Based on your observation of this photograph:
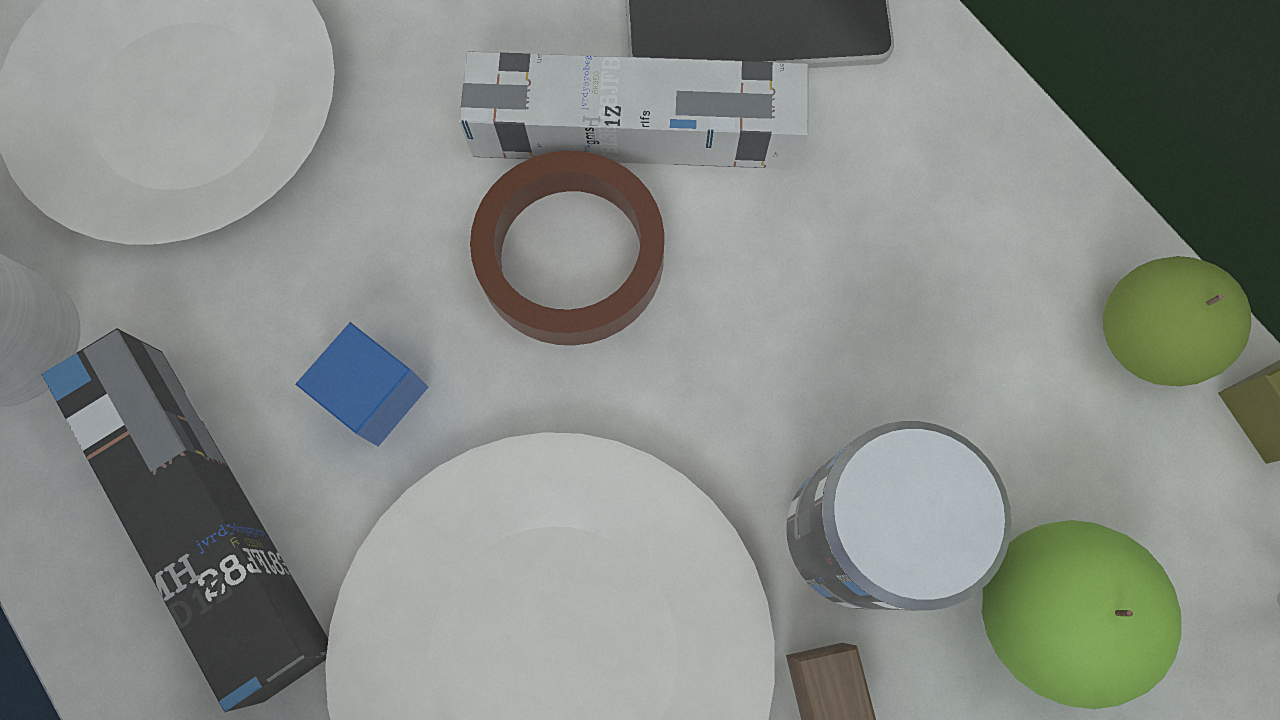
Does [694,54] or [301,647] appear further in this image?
[694,54]

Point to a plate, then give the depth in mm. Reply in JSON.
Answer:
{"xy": [162, 111], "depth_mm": 533}

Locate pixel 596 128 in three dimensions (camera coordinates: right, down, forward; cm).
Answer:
(-2.2, -12.0, 48.9)

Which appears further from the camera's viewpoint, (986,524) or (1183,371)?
(1183,371)

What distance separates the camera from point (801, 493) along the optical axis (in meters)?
0.45

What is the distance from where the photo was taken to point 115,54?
54.2cm

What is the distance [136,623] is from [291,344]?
0.513ft

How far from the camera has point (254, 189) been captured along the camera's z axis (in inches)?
19.91

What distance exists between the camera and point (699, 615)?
1.498 feet

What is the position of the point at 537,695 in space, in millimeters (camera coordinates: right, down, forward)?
(-49, 161, 453)

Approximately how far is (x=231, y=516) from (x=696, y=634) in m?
0.23

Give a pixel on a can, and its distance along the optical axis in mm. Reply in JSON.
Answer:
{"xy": [901, 520], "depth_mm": 367}

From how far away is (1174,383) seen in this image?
461 mm

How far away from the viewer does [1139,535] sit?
0.47 m

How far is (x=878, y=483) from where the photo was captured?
1.216 ft

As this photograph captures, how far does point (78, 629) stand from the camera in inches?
18.38

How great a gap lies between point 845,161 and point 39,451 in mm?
455

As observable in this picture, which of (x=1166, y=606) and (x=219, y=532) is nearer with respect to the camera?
(x=1166, y=606)

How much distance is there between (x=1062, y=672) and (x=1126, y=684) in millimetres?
26
